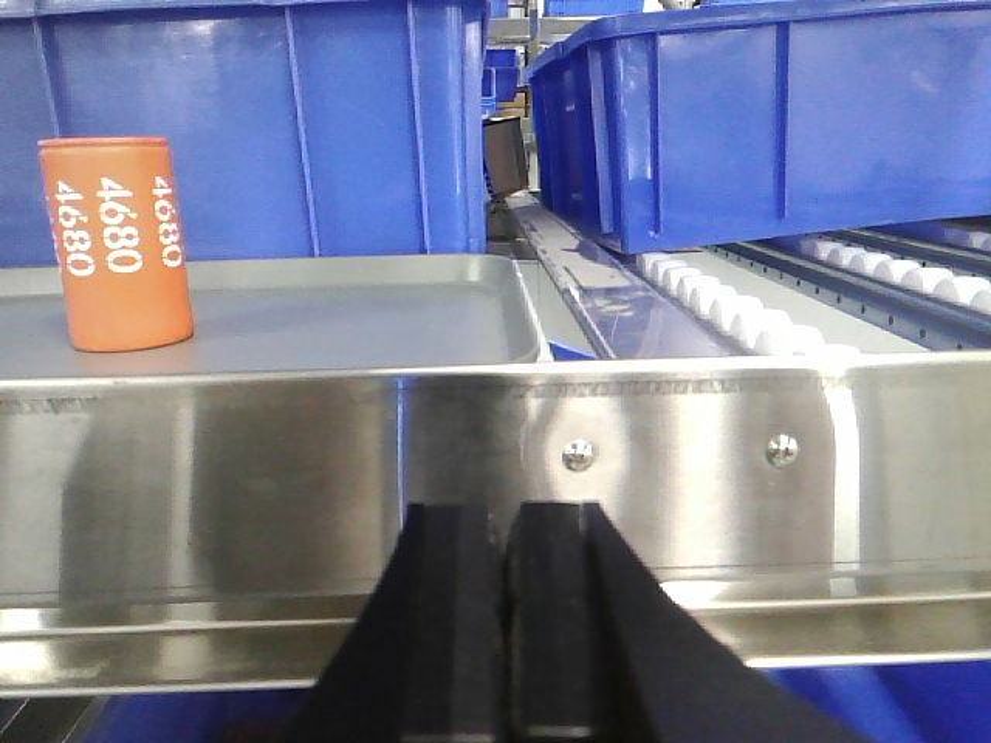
In the real world, how long is the capacitor at (126, 240)? Roughly is fine. Use a full sentence.
Answer: The overall length of the capacitor at (126, 240) works out to 8 centimeters.
how far away is the shelf tray at (355, 308) from the camera in this shot
Roughly is fine. Use a full sentence.
Answer: The estimated depth of the shelf tray at (355, 308) from the camera is 39 centimeters.
Say the depth of the capacitor at (126, 240). Roughly is fine. Use a full sentence.
Answer: The estimated depth of the capacitor at (126, 240) from the camera is 30 centimeters.
Ranking the roller track at (744, 302) and the blue bin at (774, 110) by distance from the camera, which comes out farther? Use a full sentence.
Answer: Comparing the roller track at (744, 302) with the blue bin at (774, 110), the object at greater depth is the blue bin.
